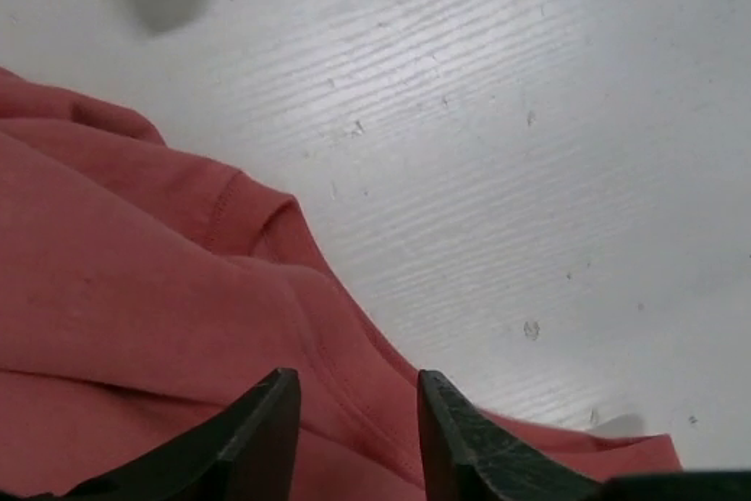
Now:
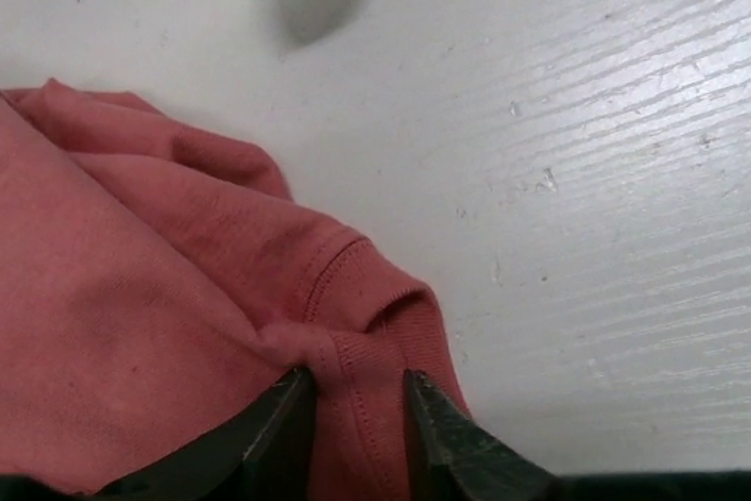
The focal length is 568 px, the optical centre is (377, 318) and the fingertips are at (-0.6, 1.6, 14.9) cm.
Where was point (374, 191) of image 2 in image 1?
[237, 142]
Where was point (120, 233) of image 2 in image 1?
[58, 179]
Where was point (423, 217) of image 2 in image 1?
[278, 158]
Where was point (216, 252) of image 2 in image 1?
[132, 191]
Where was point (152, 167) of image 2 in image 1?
[60, 127]
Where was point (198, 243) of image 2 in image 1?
[116, 185]
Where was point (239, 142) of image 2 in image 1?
[123, 108]
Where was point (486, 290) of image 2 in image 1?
[329, 203]
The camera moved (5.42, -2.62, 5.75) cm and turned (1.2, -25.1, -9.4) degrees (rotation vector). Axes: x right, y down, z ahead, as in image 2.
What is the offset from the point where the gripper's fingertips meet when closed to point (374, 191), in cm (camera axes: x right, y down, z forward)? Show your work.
In image 1: (237, 142)
Lens distortion: small
With the camera's turn undone = (237, 142) rotated by (-1.2, 25.1, 9.4) degrees = (519, 155)
Parallax in x = 519 - 374 = 145 px
Pixels from centre = 519 - 377 = 142 px
Depth = (focal length × move right - pixels from centre × move ahead) / parallax = (568 × 5.42 - 142 × 5.75) / 145 = (3078.56 - 816.5) / 145 = 2262.06 / 145 = 15.6 cm
Right of the camera = (x - centre x) × depth / focal length = (374 - 377) × 15.6 / 568 = -0.1 cm
Down from the camera = (y - centre y) × depth / focal length = (191 - 318) × 15.6 / 568 = -3.5 cm
From the fingertips = (right, down, depth) - fingertips = (-0.1, -3.5, 15.6) - (-0.6, 1.6, 14.9) = (0.5, -5.1, 0.7) cm
Is that point where the fingertips would close? no
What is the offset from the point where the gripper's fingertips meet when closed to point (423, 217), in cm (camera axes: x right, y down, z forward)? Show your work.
In image 1: (278, 158)
Lens distortion: small
With the camera's turn undone = (278, 158) rotated by (-1.2, 25.1, 9.4) degrees = (558, 173)
Parallax in x = 558 - 423 = 135 px
Pixels from centre = 558 - 377 = 181 px
Depth = (focal length × move right - pixels from centre × move ahead) / parallax = (568 × 5.42 - 181 × 5.75) / 135 = (3078.56 - 1040.75) / 135 = 2037.81 / 135 = 15.1 cm
Right of the camera = (x - centre x) × depth / focal length = (423 - 377) × 15.1 / 568 = 1.2 cm
Down from the camera = (y - centre y) × depth / focal length = (217 - 318) × 15.1 / 568 = -2.7 cm
From the fingertips = (right, down, depth) - fingertips = (1.2, -2.7, 15.1) - (-0.6, 1.6, 14.9) = (1.8, -4.3, 0.2) cm
Is that point where the fingertips would close? no
